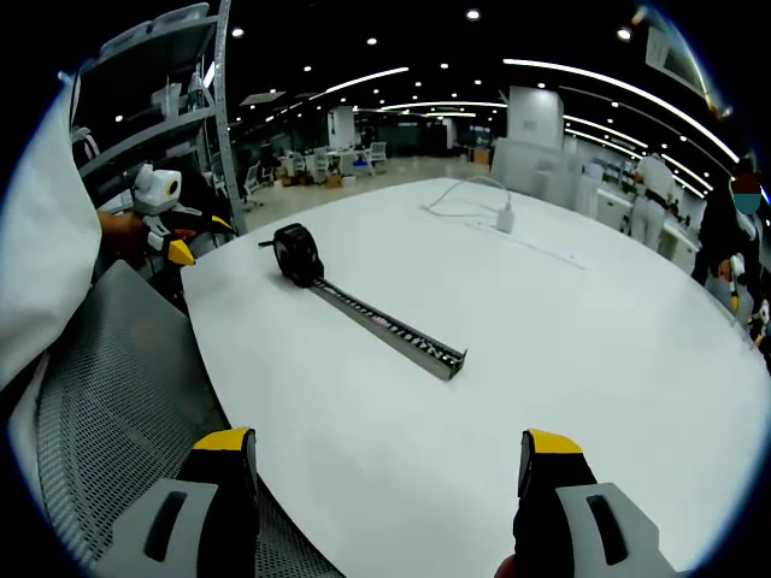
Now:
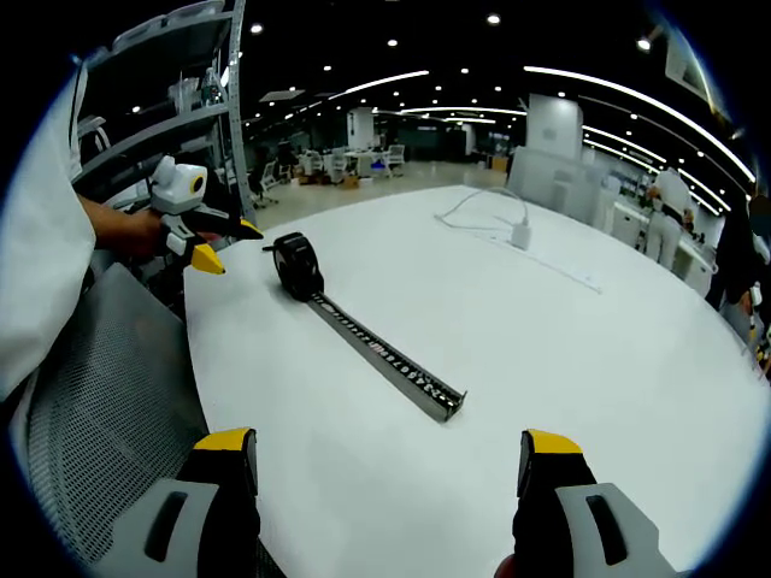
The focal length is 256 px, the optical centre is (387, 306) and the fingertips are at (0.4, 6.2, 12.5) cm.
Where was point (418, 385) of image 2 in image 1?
[422, 349]
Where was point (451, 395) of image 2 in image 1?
[452, 355]
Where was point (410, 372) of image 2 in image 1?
[413, 339]
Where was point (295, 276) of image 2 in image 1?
[296, 264]
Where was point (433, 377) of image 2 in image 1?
[434, 341]
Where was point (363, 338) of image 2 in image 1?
[366, 314]
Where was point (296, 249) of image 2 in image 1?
[297, 238]
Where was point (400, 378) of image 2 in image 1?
[404, 344]
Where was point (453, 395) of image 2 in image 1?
[454, 354]
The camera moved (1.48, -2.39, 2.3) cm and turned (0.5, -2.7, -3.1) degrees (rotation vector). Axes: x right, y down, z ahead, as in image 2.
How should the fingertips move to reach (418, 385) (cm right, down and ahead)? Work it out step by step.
In image 1: (422, 349)
Lens distortion: too large to triangulate
Depth ≈ 21.7 cm
Right of the camera ≈ 2.7 cm
Down from the camera ≈ 7.0 cm
Offset = (right, down, depth) - fingertips = (2.7, 7.0, 21.7) - (0.4, 6.2, 12.5) = (2.3, 0.8, 9.2) cm
Between the fingers? no
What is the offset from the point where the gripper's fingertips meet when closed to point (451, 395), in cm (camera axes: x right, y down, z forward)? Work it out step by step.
In image 1: (452, 355)
Lens distortion: too large to triangulate
Depth ≈ 20.5 cm
Right of the camera ≈ 5.4 cm
Down from the camera ≈ 7.6 cm
Offset = (right, down, depth) - fingertips = (5.4, 7.6, 20.5) - (0.4, 6.2, 12.5) = (5.0, 1.4, 8.0) cm
Between the fingers? no
